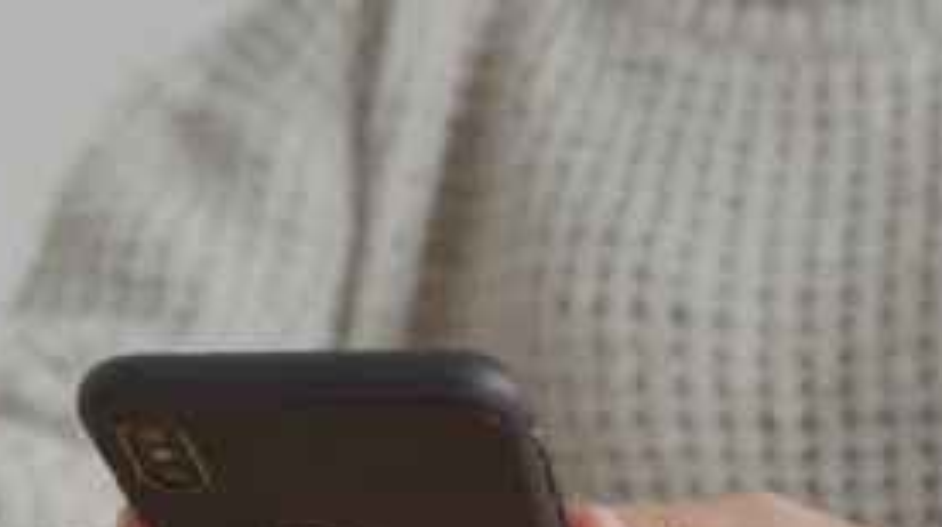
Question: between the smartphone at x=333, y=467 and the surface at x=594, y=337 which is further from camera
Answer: the surface at x=594, y=337

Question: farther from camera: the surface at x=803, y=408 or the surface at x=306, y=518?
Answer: the surface at x=803, y=408

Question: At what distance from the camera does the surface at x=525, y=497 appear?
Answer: roughly 0.55m

